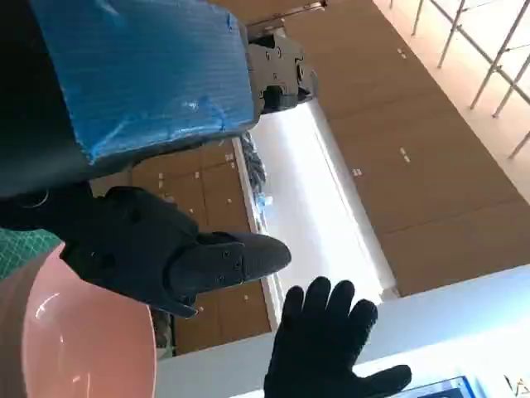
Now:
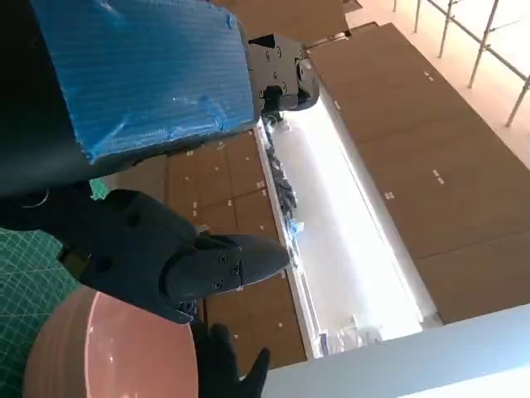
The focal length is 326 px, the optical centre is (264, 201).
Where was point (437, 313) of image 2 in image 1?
[396, 285]
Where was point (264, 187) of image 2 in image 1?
[233, 160]
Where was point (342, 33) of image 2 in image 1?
[318, 3]
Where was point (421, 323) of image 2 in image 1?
[381, 296]
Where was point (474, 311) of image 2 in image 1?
[430, 284]
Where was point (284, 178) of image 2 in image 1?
[254, 151]
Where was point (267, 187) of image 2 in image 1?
[236, 160]
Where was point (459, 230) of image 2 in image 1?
[421, 207]
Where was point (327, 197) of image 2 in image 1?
[297, 172]
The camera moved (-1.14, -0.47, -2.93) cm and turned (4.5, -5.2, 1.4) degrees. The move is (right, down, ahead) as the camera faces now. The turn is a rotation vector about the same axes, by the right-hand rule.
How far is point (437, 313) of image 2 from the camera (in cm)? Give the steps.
In image 1: (396, 285)
Lens distortion: small
Corrected for the turn = (396, 285) rotated by (-4.5, 5.2, -1.4) degrees = (438, 313)
Disparity in x = 438 - 437 = 1 px, too small to triangulate
Depth by eye ≈ 160.7 cm
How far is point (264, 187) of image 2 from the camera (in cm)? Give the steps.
In image 1: (233, 160)
Lens distortion: small
Corrected for the turn = (233, 160) rotated by (-4.5, 5.2, -1.4) degrees = (262, 186)
Disparity in x = 262 - 264 = -2 px, too small to triangulate
Depth by eye ≈ 242.1 cm
